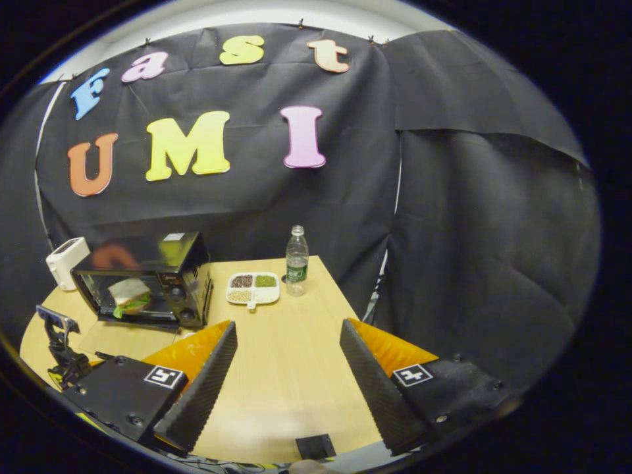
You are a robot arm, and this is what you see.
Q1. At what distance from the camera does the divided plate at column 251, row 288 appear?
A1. approx. 58.7 cm

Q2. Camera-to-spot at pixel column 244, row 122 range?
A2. approx. 66.6 cm

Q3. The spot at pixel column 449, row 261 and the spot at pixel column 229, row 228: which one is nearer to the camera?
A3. the spot at pixel column 449, row 261

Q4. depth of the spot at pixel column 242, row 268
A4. approx. 71.8 cm

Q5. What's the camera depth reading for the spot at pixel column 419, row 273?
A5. approx. 80.9 cm

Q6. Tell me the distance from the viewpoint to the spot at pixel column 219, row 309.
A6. approx. 50.0 cm

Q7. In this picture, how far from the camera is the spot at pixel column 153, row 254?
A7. approx. 38.4 cm

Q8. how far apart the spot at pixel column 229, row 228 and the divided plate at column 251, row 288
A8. approx. 33.5 cm

